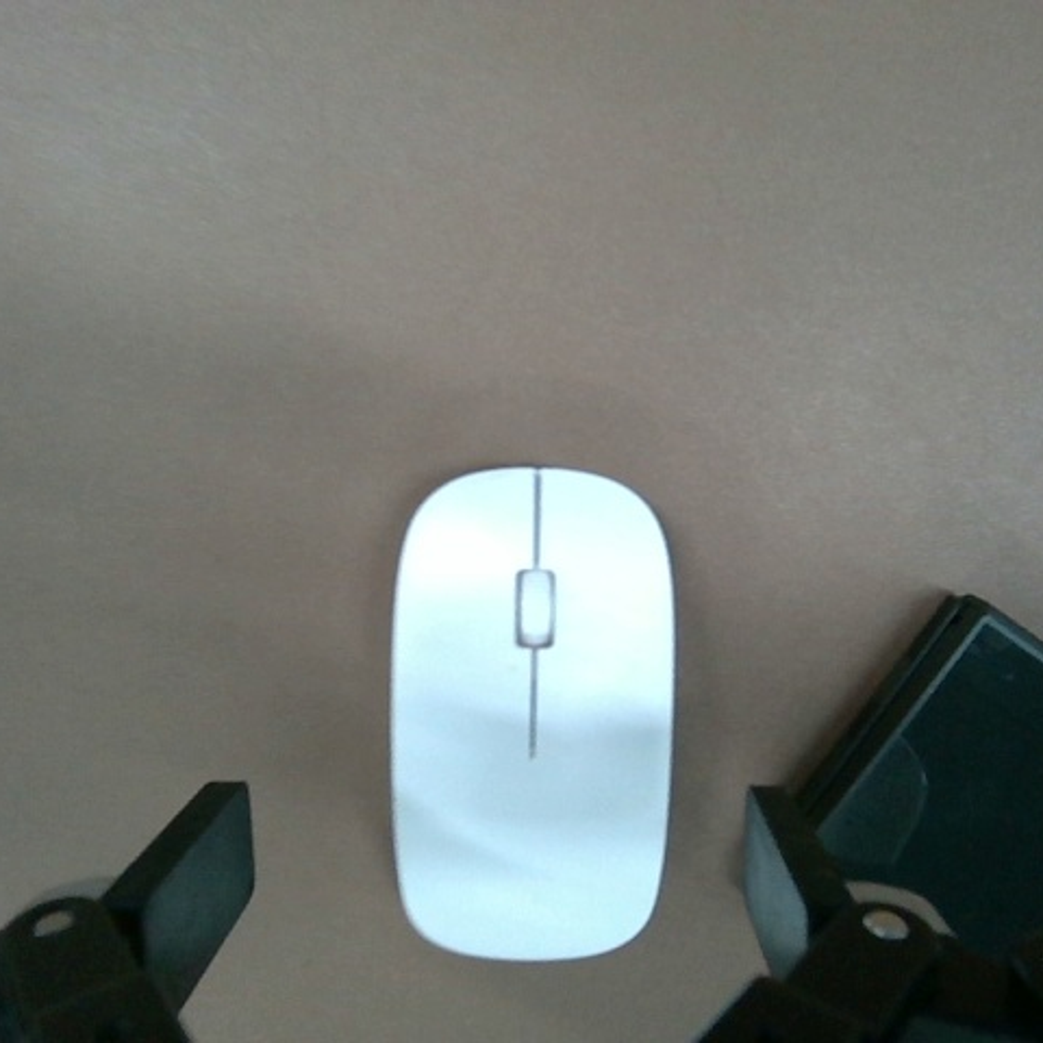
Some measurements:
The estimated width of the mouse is 2.1 in.
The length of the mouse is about 3.9 in.
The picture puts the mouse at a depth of 6.3 in.
